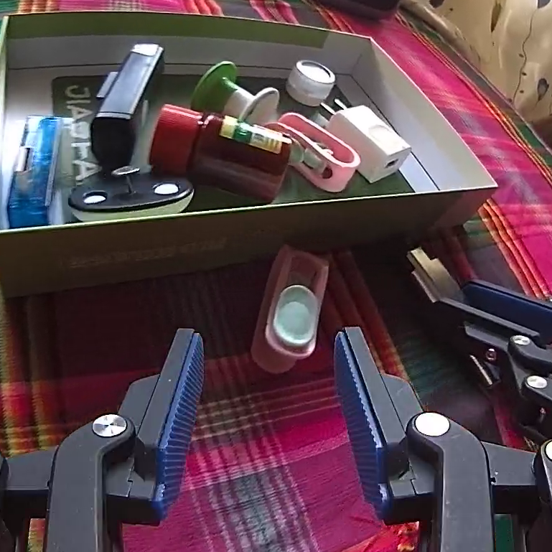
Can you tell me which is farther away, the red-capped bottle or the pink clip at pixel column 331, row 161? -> pink clip
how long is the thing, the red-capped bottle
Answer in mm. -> 56
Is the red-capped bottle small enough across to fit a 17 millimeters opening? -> no
